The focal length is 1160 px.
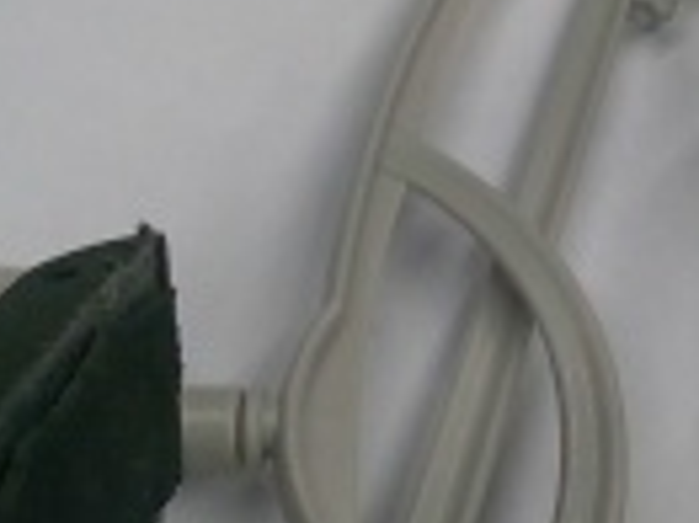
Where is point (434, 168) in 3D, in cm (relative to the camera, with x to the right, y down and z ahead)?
(1.7, -1.8, 22.5)

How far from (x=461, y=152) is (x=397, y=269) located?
33mm

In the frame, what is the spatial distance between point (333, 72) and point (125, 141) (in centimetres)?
4.6

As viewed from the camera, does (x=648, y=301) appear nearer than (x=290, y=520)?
No

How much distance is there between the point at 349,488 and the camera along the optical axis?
0.189m

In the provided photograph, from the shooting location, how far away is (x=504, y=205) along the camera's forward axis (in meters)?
0.218

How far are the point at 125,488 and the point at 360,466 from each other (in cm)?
11.3

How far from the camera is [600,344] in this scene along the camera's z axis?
200 millimetres

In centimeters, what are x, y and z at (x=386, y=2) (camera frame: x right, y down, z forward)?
(0.9, -5.9, 26.4)

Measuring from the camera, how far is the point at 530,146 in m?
0.242

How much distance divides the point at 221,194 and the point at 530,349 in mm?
67

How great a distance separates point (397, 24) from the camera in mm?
260

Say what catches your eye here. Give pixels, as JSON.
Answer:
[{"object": "hangers", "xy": [482, 397]}]

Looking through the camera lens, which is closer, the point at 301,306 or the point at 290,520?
the point at 290,520

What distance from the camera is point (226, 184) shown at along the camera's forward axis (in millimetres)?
231

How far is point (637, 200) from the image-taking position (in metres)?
0.236

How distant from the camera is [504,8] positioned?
0.871 ft
